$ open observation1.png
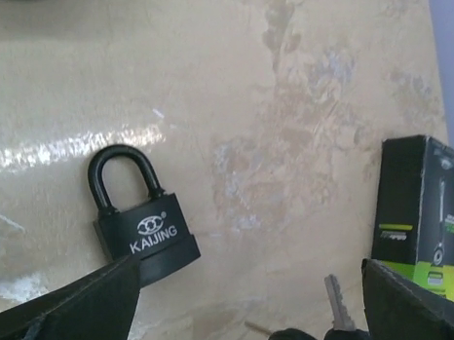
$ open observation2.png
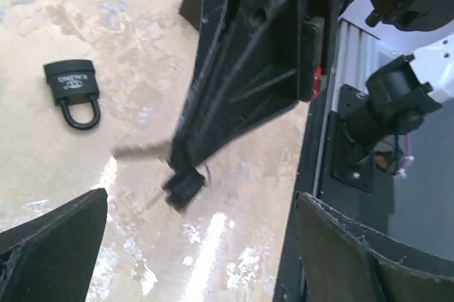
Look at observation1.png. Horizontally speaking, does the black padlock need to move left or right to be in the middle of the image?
right

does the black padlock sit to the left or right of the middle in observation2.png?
left

